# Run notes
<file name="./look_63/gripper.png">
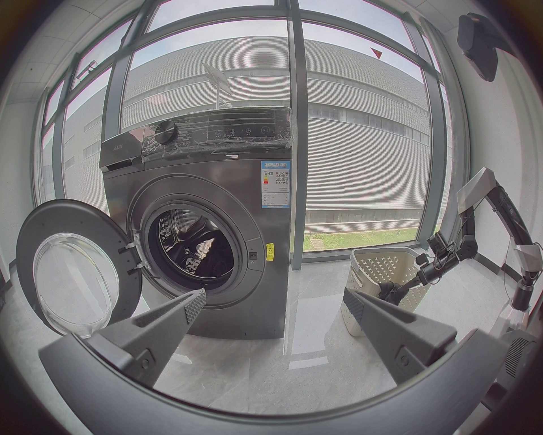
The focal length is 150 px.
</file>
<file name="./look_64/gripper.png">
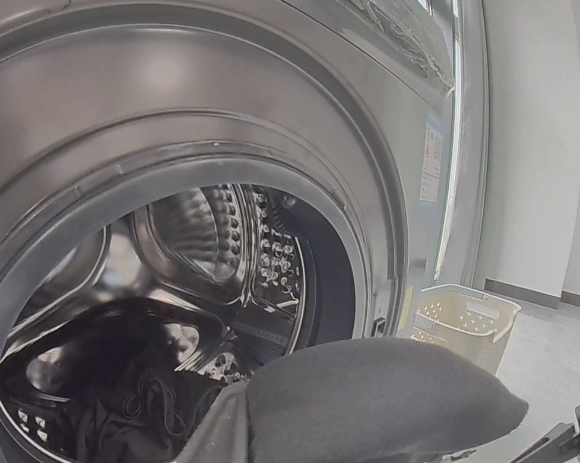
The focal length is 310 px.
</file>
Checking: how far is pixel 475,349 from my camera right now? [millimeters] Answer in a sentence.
The depth is 604 millimetres.
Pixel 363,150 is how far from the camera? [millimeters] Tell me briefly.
Close to 250 millimetres.
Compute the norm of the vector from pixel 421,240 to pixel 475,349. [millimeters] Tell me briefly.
Around 424 millimetres, point to point.
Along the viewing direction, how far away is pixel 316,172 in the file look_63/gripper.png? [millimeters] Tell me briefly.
About 950 millimetres.
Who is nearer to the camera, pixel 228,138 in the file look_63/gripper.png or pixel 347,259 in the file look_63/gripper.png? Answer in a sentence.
It's pixel 228,138 in the file look_63/gripper.png.
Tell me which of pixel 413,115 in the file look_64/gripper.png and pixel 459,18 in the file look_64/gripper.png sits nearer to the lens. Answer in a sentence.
Pixel 413,115 in the file look_64/gripper.png is closest.
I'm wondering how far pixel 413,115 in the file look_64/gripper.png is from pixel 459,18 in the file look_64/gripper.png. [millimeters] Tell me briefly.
2256 millimetres or so.
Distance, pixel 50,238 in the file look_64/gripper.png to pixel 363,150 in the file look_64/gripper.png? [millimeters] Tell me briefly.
Close to 227 millimetres.
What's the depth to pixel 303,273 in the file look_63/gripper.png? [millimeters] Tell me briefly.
1006 millimetres, roughly.
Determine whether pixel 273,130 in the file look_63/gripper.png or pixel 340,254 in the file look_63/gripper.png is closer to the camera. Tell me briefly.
Pixel 273,130 in the file look_63/gripper.png.
